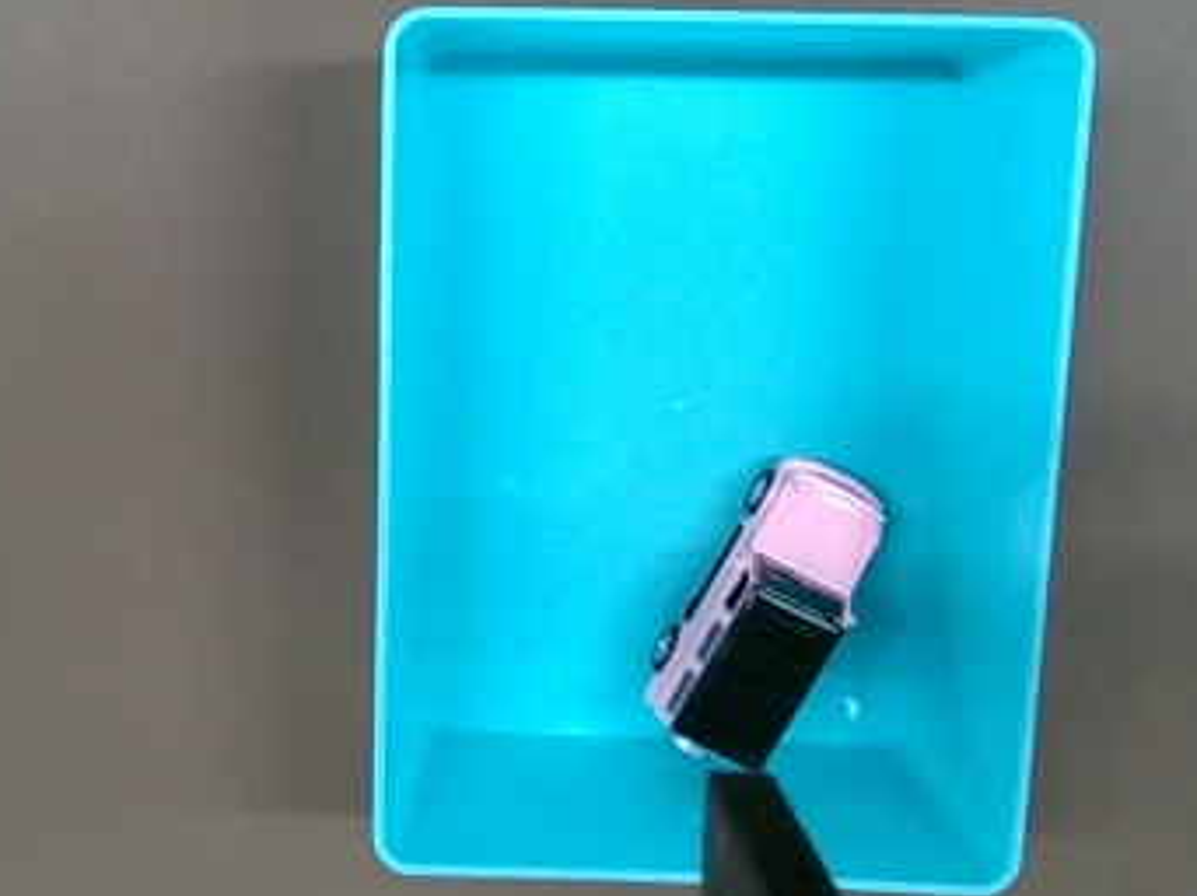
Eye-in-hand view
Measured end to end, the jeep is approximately thirteen centimetres.
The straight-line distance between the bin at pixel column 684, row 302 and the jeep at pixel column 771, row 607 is thirteen centimetres.
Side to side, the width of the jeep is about six centimetres.
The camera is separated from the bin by fifty-seven centimetres.
